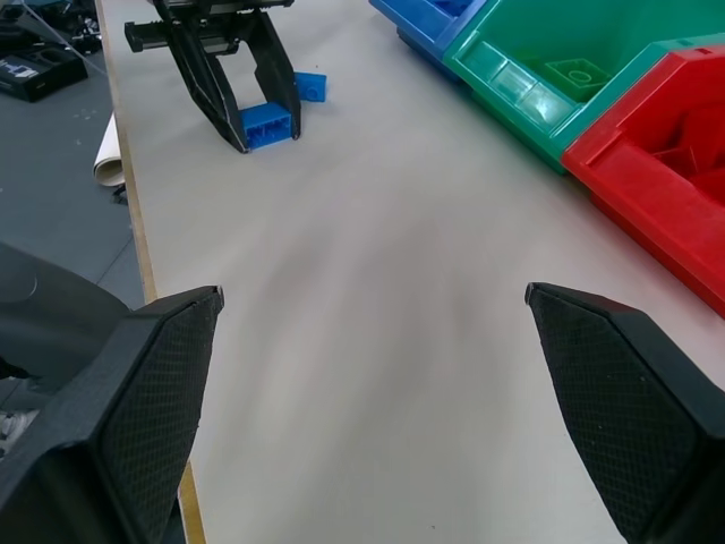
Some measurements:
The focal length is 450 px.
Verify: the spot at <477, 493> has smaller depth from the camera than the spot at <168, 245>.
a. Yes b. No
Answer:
a
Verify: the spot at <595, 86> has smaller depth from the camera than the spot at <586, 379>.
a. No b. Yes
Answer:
a
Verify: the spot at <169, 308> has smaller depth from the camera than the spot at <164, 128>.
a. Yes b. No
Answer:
a
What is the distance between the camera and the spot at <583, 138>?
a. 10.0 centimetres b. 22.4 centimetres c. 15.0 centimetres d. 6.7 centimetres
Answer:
b
